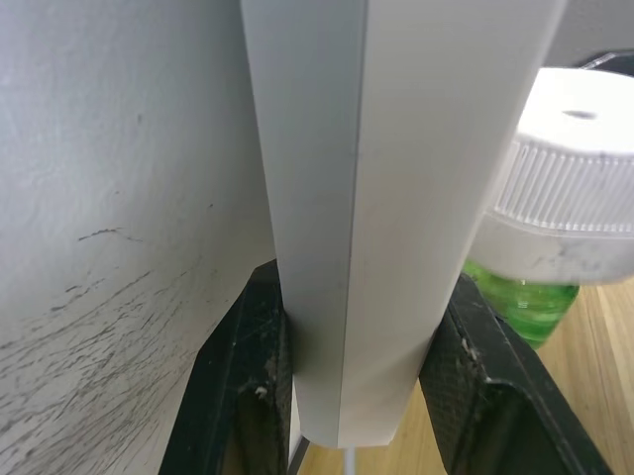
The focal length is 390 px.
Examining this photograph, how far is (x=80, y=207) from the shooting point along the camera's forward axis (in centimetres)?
6.8

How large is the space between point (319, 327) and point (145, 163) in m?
0.046

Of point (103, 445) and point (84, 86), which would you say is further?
point (103, 445)

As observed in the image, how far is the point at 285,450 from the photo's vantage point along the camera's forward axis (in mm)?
70

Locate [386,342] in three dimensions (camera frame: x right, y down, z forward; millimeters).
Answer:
(12, 19, 68)

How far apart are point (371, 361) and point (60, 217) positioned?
2.38 inches

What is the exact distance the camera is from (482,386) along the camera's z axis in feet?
0.186

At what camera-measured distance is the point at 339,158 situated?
0.049m

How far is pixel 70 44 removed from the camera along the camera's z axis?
0.199ft

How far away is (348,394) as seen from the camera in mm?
81

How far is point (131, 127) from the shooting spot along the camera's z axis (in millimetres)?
72

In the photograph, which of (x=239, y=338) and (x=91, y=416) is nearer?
(x=239, y=338)

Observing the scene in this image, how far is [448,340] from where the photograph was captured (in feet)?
0.212

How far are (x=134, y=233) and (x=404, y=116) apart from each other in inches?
2.31

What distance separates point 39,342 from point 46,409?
16mm

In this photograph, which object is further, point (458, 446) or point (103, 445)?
point (103, 445)

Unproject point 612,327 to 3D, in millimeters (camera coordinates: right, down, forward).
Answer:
(302, 92, 391)

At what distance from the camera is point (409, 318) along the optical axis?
0.064 meters

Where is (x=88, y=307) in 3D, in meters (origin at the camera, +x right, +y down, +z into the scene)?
(-0.045, 0.014, 0.076)

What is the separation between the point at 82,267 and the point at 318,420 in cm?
6.3

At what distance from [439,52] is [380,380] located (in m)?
0.060
